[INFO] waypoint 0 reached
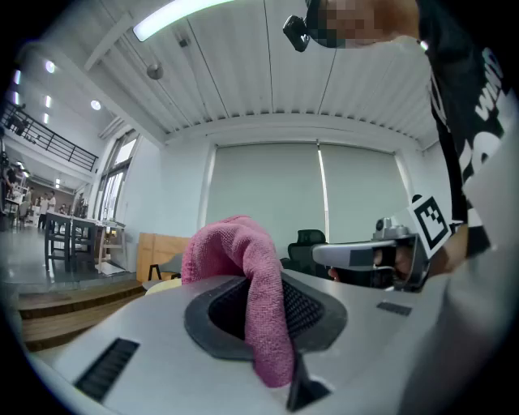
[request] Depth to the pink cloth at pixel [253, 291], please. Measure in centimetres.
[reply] 8 centimeters
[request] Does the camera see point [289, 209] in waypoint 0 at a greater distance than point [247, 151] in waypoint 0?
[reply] no
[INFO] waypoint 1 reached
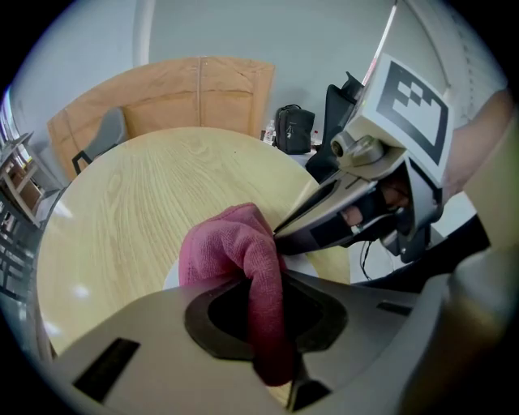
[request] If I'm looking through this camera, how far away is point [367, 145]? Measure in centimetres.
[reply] 6 centimeters
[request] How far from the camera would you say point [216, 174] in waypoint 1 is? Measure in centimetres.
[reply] 20 centimeters
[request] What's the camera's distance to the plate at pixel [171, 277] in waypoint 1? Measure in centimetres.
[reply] 9 centimeters
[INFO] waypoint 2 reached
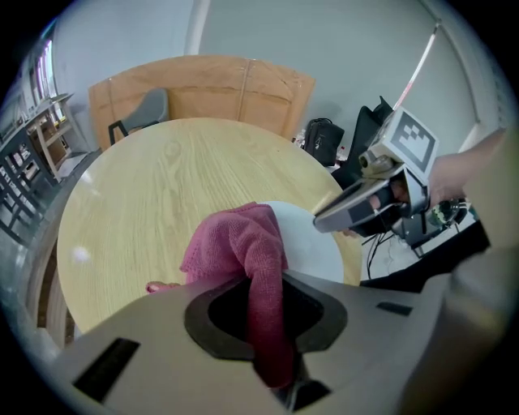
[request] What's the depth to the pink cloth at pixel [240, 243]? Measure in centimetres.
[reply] 9 centimeters
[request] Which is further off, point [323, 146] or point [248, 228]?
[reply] point [323, 146]
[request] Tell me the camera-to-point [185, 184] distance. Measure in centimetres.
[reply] 17 centimeters
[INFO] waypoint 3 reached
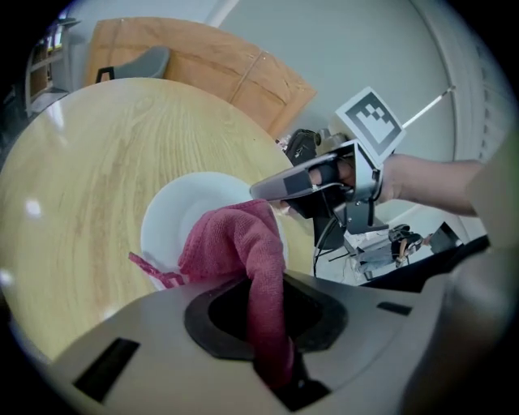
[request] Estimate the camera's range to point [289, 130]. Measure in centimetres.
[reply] 98 centimeters
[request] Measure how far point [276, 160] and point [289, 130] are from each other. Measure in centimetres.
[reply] 91 centimeters
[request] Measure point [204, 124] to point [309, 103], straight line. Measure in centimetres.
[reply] 104 centimeters
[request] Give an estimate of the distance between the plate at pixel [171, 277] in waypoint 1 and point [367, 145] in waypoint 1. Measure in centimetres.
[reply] 20 centimeters
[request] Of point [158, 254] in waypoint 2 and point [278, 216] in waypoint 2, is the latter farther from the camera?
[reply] yes
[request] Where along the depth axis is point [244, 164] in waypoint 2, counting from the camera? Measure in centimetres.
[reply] 23 centimeters
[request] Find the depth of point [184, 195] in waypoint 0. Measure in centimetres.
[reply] 171 centimeters
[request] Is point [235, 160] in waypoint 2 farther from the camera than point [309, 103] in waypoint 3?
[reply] no
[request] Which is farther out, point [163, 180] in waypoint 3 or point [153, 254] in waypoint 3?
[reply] point [163, 180] in waypoint 3
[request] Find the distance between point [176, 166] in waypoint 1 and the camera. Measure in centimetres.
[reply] 20 centimeters
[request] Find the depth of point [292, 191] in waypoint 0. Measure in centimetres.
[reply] 167 centimeters
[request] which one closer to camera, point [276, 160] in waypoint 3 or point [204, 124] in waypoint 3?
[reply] point [204, 124] in waypoint 3
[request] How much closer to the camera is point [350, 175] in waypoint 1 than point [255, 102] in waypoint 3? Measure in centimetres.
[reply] 56 centimeters
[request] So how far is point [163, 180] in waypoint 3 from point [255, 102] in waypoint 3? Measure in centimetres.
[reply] 85 centimeters
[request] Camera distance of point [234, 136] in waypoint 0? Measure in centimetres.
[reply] 188 centimeters
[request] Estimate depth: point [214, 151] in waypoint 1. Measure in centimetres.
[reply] 25 centimeters
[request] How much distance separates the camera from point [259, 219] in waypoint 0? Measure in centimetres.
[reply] 165 centimeters
